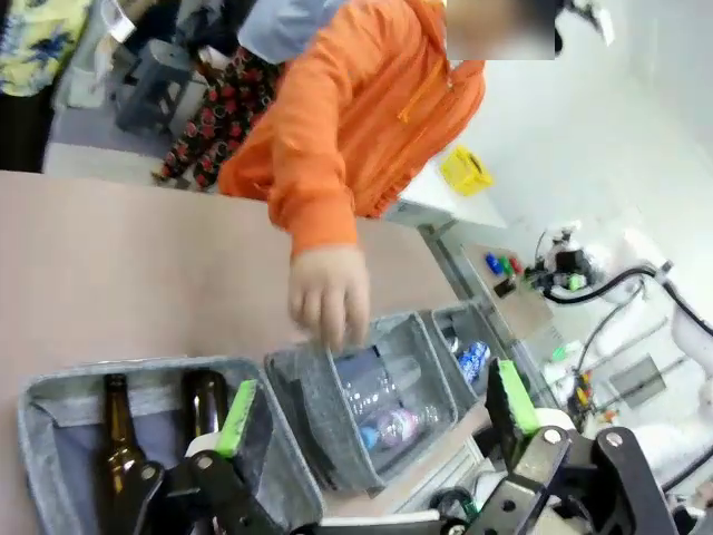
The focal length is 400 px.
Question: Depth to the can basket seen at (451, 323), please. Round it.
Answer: 104 cm

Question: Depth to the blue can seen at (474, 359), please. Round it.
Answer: 87 cm

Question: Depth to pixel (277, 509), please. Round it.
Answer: 42 cm

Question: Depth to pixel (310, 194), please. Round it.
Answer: 46 cm

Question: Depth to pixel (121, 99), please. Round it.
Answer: 168 cm

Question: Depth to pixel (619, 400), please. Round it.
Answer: 218 cm

